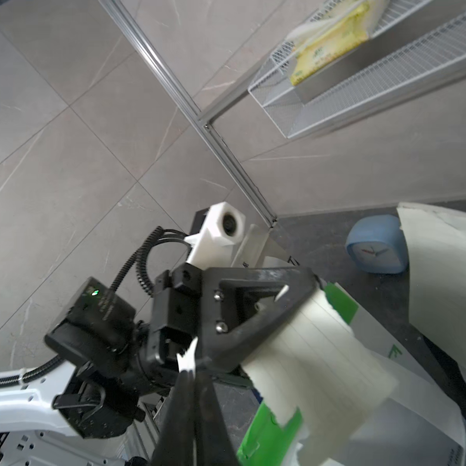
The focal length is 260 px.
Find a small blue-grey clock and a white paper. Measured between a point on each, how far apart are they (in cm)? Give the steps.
Small blue-grey clock: pixel (376, 241), depth ~ 47.1 cm
White paper: pixel (449, 240), depth ~ 21.9 cm
Difference across the image ~ 11.2 cm
Depth difference = 47.1 - 21.9 = 25.2 cm
Straight-line distance = sqrt(difference across the image**2 + depth difference**2) = sqrt(11.2**2 + 25.2**2) = 27.6 cm
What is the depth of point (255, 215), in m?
0.975
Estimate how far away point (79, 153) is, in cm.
70.7
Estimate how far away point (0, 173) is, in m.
0.626
